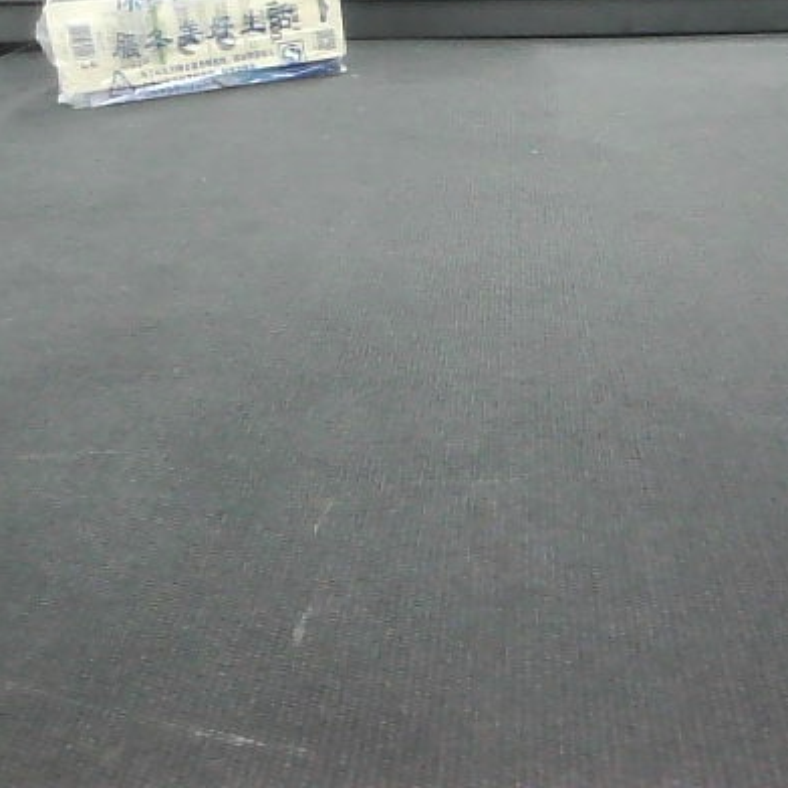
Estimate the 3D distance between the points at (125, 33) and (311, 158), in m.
0.261
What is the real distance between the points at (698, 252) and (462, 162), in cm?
21.3
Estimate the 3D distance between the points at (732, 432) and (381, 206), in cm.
28.9
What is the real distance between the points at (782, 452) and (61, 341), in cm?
29.8
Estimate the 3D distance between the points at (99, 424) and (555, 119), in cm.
46.0
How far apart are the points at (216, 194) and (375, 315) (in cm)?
20.4
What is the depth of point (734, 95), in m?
0.783
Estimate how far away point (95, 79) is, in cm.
80.3
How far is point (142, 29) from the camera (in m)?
0.806
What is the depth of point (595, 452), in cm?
33.9
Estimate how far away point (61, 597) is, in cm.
27.3
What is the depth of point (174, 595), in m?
0.275
